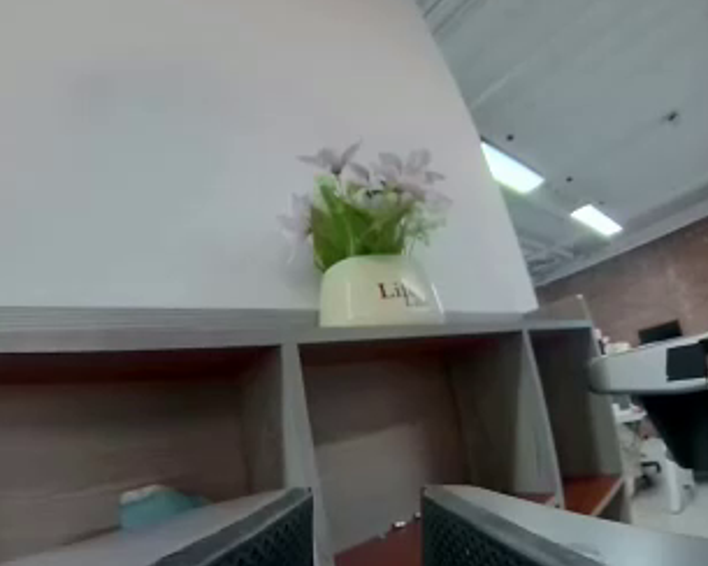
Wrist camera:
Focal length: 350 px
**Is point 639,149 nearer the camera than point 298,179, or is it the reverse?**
Point 298,179 is closest.

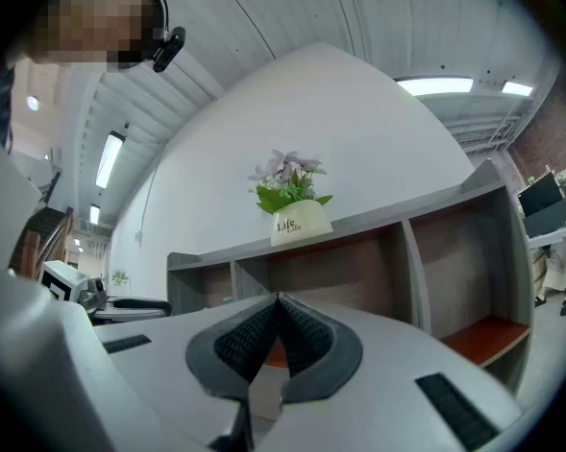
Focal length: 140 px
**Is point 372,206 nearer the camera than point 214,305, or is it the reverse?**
Point 372,206 is closest.

